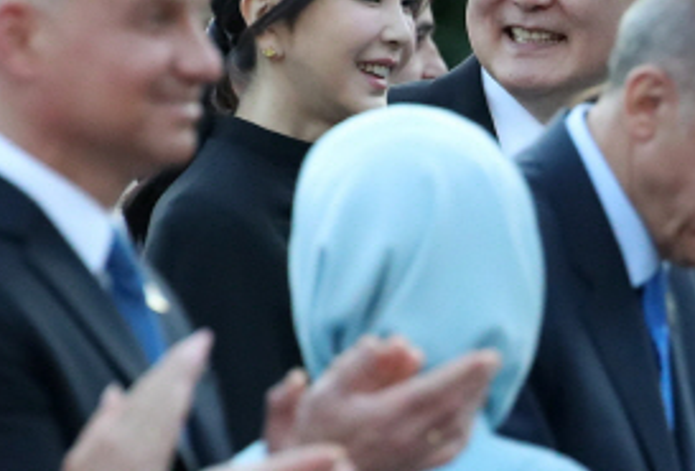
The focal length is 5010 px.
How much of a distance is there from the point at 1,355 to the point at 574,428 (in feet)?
4.15

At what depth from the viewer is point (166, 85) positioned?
18.9 feet

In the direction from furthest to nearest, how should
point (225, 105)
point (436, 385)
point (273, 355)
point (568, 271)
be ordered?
point (225, 105), point (273, 355), point (568, 271), point (436, 385)

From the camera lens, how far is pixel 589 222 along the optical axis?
6.80 metres

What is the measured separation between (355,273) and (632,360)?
3.99 ft

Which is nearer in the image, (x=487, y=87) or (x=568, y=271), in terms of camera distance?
(x=568, y=271)

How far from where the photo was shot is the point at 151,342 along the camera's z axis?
6.09 m

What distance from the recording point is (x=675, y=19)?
6784mm

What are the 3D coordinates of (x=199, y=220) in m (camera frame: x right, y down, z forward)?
(-0.25, -0.03, 8.35)

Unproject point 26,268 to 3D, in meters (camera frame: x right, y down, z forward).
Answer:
(-0.36, 0.04, 5.64)

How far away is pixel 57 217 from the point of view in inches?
226

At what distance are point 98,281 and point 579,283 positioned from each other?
1.07 metres

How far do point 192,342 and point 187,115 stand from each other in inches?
22.5

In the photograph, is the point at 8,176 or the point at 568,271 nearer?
the point at 8,176

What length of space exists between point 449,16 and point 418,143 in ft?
54.5

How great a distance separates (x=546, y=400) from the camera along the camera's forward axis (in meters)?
6.64

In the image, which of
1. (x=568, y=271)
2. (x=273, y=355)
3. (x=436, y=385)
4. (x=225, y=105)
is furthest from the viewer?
(x=225, y=105)

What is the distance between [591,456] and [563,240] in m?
0.38

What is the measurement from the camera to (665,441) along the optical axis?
21.8 feet

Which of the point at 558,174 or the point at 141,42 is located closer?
the point at 141,42

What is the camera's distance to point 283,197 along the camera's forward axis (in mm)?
8635

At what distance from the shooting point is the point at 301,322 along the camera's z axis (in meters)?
5.77

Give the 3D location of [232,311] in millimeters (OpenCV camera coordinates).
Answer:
(-185, 124, 8123)
